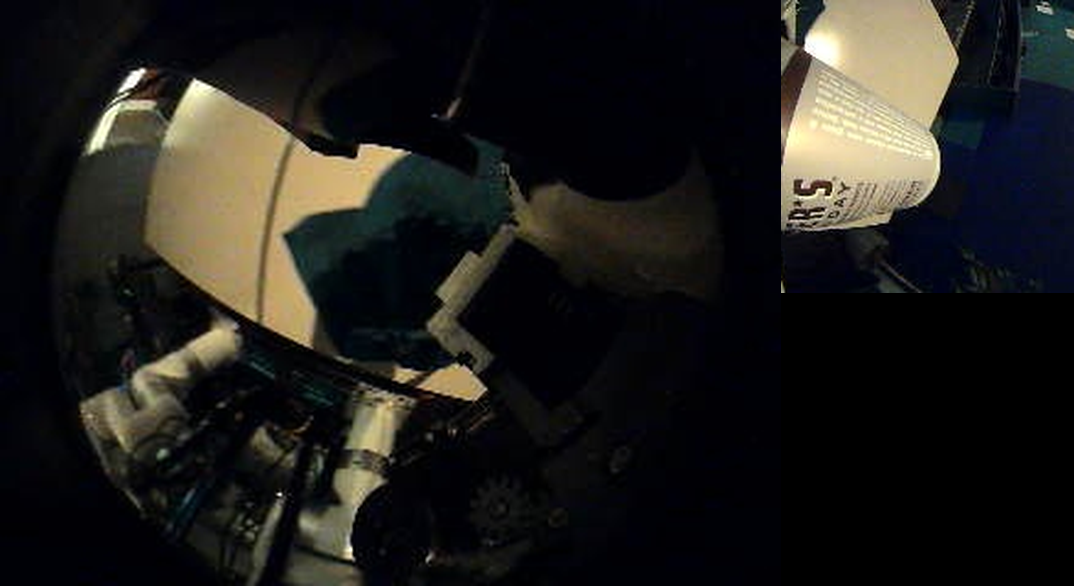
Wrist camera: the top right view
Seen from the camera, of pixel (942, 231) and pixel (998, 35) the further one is pixel (942, 231).
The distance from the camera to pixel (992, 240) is 1.12m.
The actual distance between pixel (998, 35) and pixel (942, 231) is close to 2.11m.
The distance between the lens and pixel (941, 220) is 1.43m.
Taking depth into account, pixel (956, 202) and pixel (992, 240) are 0.55m apart.
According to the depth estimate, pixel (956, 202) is 1.31m from the camera.
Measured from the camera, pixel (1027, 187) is 1.08m away.
